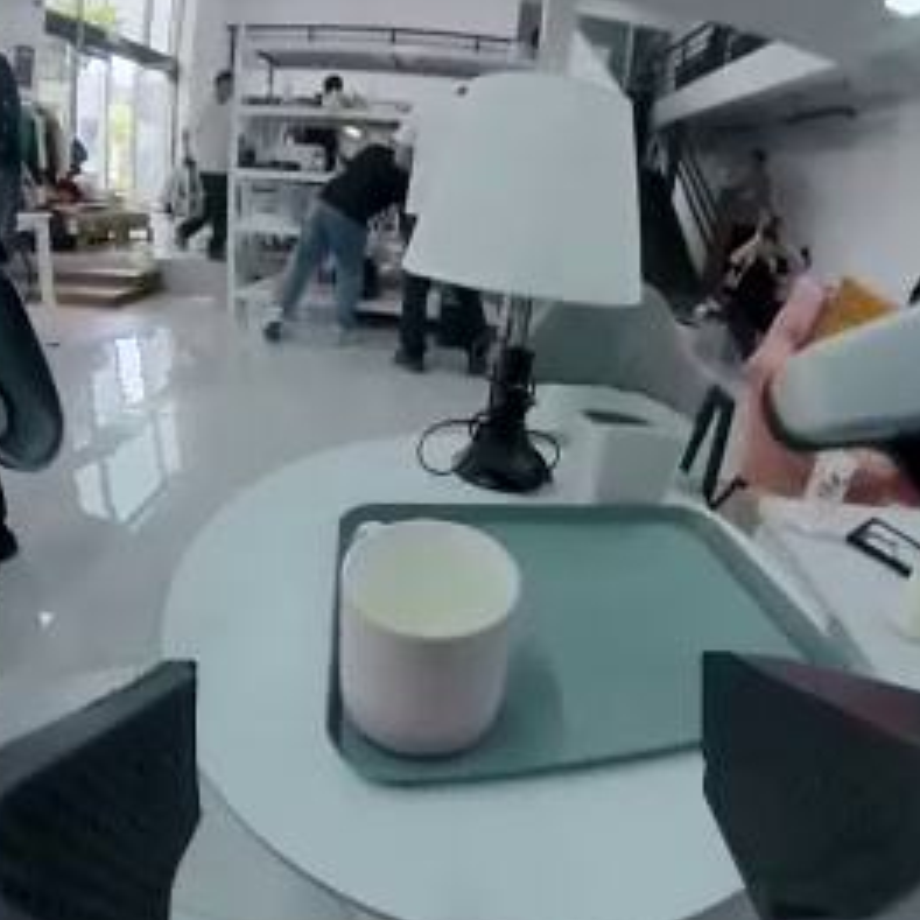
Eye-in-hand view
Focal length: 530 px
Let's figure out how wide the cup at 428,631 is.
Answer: 7.4 centimetres
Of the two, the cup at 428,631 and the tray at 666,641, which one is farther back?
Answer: The tray
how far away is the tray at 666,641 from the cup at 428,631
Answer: 20.5 centimetres
